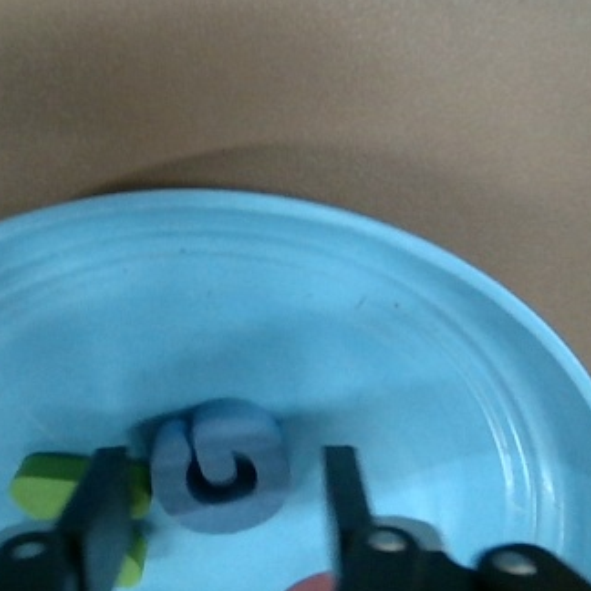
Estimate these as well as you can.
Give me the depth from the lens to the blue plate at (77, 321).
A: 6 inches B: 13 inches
A
